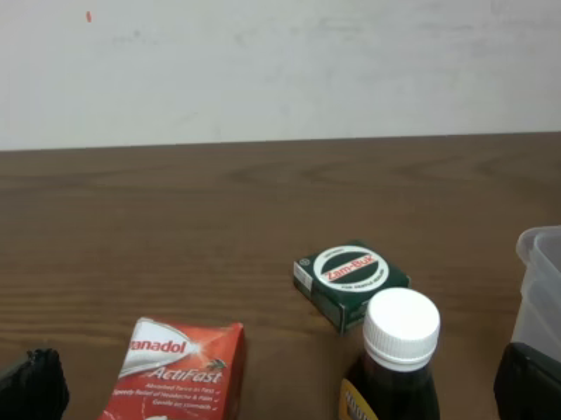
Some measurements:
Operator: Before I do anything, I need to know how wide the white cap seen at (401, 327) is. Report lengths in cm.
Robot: 2.8
